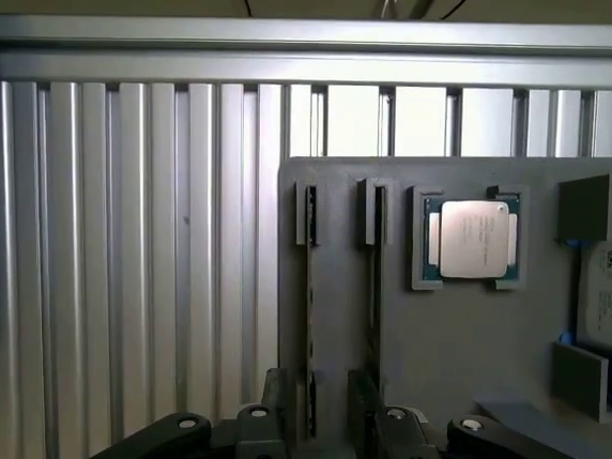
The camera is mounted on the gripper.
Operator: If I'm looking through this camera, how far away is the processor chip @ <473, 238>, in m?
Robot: 0.229 m
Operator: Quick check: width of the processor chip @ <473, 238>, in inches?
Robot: 1.5 in
